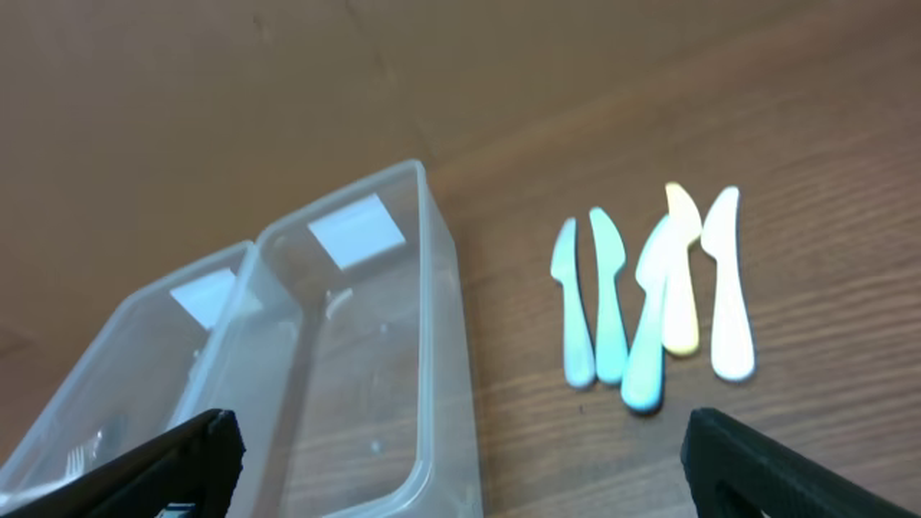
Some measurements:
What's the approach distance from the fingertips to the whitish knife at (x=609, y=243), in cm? 28.8 cm.
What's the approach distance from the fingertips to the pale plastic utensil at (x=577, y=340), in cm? 20.8 cm.
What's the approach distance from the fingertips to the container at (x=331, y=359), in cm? 28.9 cm.
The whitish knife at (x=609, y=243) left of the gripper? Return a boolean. False
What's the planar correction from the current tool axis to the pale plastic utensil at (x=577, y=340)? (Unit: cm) Right: 8.5 cm, down: 12.1 cm.
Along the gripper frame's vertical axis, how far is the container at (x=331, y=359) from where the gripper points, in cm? Down: 19.9 cm.
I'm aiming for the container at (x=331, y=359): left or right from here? Left.
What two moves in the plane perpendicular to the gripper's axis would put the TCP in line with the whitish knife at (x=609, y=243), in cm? Right: 12.6 cm, down: 8.0 cm.
